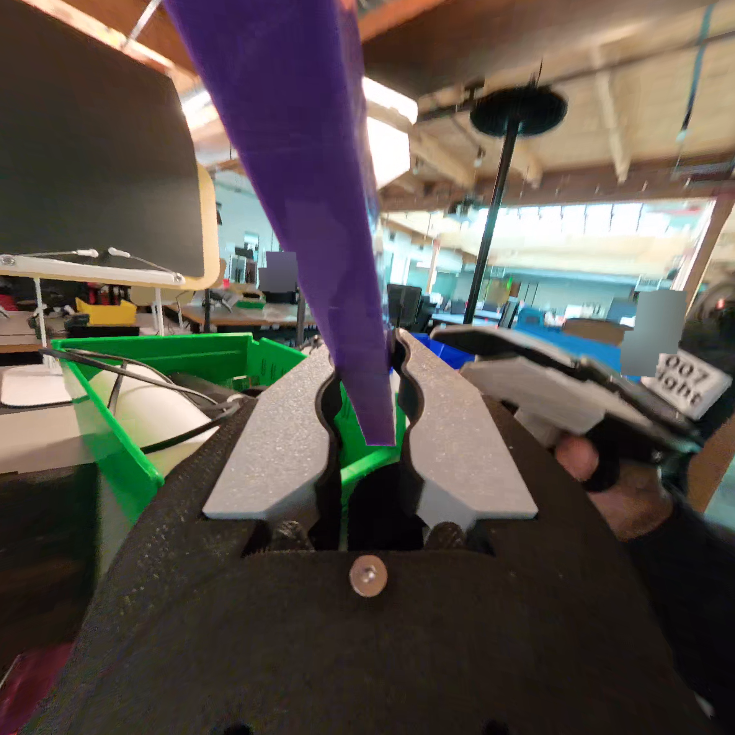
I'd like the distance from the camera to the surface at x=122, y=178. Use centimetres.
48.6 cm

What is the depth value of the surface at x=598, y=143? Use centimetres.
414.6 cm

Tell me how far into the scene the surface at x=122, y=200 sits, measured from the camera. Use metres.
0.484 m

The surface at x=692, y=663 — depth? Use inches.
7.8 in

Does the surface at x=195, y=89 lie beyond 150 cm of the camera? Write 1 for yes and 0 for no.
1

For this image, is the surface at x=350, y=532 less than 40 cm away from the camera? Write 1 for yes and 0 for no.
1

